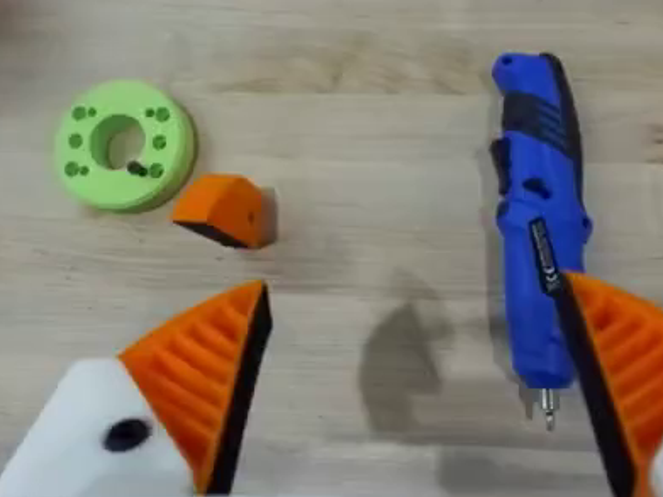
(1) The spot at pixel [272, 272] or the blue screwdriver seen at [536, 226]: which one is farther away from the camera?
a: the spot at pixel [272, 272]
b: the blue screwdriver seen at [536, 226]
Solution: a
(2) What is the depth value of the spot at pixel [456, 435]?
a: 1.754m
b: 0.375m
c: 3.793m
d: 0.811m
Solution: b
(3) From where this photo was taken, how far away is the spot at pixel [17, 326]?
a: 0.752m
b: 0.440m
c: 1.286m
d: 2.198m
Solution: b
(4) How far is the spot at pixel [492, 141] from where the picture was taken?
a: 1.249m
b: 0.399m
c: 0.706m
d: 2.209m
Solution: b
